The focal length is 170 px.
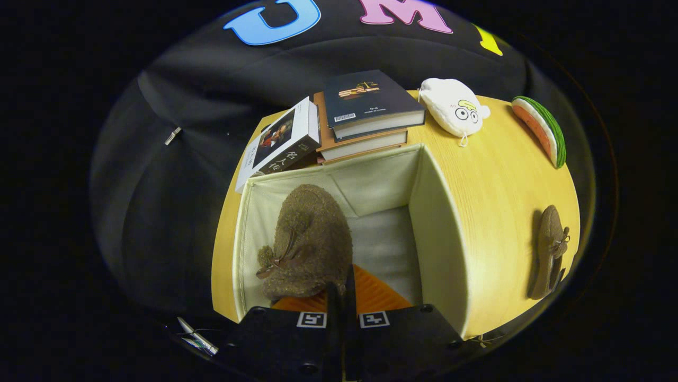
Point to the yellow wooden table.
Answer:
[503, 180]

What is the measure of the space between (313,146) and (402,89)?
9.09 inches

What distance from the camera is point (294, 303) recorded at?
0.274 feet

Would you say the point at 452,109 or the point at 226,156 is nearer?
the point at 452,109

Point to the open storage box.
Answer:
(439, 223)

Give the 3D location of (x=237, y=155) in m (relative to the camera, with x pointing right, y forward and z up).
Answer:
(-0.549, 0.746, 0.251)

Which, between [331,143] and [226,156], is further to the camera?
[226,156]

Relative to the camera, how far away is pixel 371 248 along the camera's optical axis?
27.1 centimetres

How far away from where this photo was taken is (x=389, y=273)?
9.63 inches

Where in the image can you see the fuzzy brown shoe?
[306, 244]

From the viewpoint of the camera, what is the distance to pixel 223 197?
0.734 m

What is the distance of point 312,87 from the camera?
0.521 metres

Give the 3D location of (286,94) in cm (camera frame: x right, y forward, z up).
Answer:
(-22.1, 53.1, 45.5)

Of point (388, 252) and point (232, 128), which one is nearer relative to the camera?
point (388, 252)

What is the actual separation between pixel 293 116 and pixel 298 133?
0.092 meters

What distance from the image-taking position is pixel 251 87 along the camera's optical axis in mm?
459

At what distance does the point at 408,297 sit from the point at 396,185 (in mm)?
198

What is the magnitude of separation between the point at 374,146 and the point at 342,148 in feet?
0.192

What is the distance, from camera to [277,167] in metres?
0.332

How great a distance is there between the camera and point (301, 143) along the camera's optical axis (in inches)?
11.27
